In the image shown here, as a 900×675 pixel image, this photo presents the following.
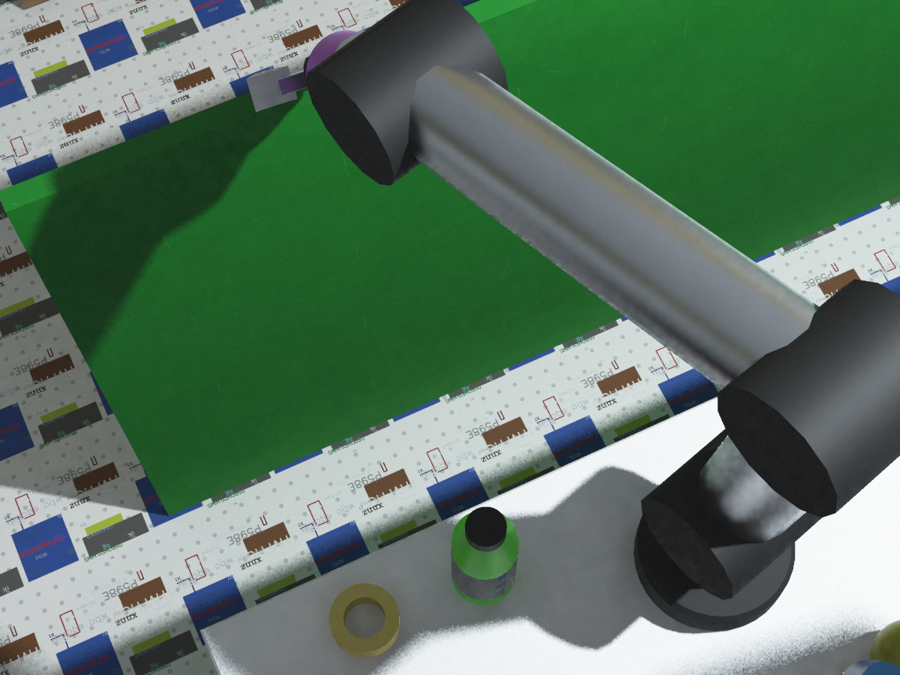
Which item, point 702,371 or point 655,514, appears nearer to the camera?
point 702,371

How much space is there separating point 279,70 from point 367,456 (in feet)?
2.873

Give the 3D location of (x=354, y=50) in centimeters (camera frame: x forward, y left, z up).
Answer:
(109.0, 6.3, 18.8)

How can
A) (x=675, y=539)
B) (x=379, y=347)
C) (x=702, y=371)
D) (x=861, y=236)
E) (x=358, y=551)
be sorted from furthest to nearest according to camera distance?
(x=861, y=236) > (x=358, y=551) > (x=379, y=347) > (x=675, y=539) > (x=702, y=371)

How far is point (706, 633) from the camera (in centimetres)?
128.7

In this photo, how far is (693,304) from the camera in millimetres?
957

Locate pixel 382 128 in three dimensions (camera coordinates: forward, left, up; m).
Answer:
(1.071, 0.043, 0.135)

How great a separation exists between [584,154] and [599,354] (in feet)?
3.619

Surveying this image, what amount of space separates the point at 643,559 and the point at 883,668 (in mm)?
204

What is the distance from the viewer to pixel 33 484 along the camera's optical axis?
6.735 feet

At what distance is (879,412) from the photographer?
0.897 meters

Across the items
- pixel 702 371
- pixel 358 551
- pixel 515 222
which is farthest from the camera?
pixel 358 551

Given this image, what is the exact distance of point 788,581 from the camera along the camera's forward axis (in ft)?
4.169

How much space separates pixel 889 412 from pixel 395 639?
51.4 cm

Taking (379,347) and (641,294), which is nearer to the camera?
(641,294)

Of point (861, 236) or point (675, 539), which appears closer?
point (675, 539)

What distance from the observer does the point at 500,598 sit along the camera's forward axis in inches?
50.79

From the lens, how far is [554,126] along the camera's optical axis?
1.056 metres

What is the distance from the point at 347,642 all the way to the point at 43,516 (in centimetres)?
87.9

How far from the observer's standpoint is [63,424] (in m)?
2.084

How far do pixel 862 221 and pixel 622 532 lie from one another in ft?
3.320

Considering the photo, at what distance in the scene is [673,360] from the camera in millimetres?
2115

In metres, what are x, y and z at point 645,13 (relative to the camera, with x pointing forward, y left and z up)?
(1.476, -0.174, 0.288)
